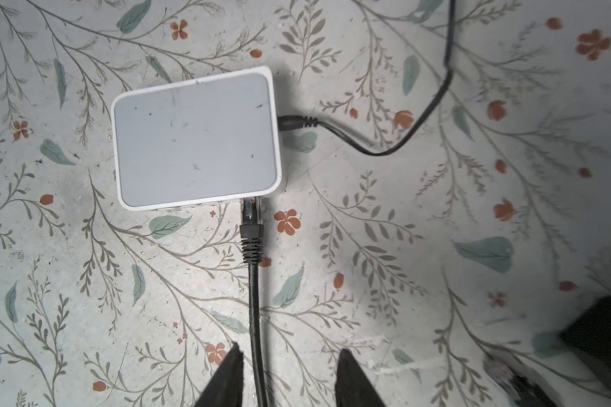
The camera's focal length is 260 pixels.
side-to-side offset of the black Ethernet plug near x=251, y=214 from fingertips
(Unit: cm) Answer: Left: 2.2 centimetres.
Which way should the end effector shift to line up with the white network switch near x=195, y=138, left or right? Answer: Left.
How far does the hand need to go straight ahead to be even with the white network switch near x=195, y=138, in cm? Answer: Approximately 9.9 centimetres.
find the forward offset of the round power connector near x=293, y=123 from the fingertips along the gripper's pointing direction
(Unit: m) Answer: Approximately 0.102 metres.
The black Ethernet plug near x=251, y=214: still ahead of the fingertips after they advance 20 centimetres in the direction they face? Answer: No.
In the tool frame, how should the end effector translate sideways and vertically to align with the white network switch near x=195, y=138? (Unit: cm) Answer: Left: 5.5 centimetres, then up: 5.6 centimetres.
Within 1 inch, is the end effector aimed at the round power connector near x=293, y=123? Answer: No.
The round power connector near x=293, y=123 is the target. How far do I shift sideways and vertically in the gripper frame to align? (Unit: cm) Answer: Right: 0.5 centimetres, then up: 6.4 centimetres.
